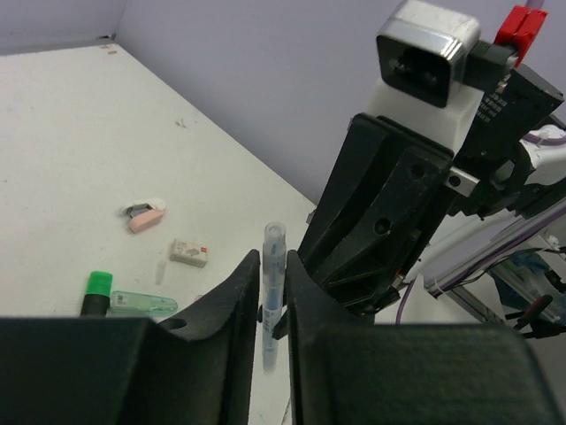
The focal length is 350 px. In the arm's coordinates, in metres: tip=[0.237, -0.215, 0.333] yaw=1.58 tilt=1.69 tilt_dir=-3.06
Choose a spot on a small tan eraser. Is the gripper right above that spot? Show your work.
Small tan eraser: pixel (190, 252)
Spot straight below the gripper: below the image
Error right in the image ≈ 0.031 m
Error up in the image ≈ 0.270 m
Image right, in the arm's axes = (cos(yaw), sin(yaw)) = (cos(1.58), sin(1.58)) = (-0.009, 1.000)
Image up, in the arm's axes = (-sin(yaw), cos(yaw)) = (-1.000, -0.009)
Move = error right * image right + error up * image up = 0.031 * (-0.009, 1.000) + 0.270 * (-1.000, -0.009) = (-0.270, 0.029) m
Target = tip + move = (0.237, -0.215) + (-0.270, 0.029) = (-0.033, -0.186) m
Distance to move = sqrt((-0.270)^2 + 0.029^2) = 0.272 m
Lined up (within 0.02 m)? 0.272 >= 0.02, so no
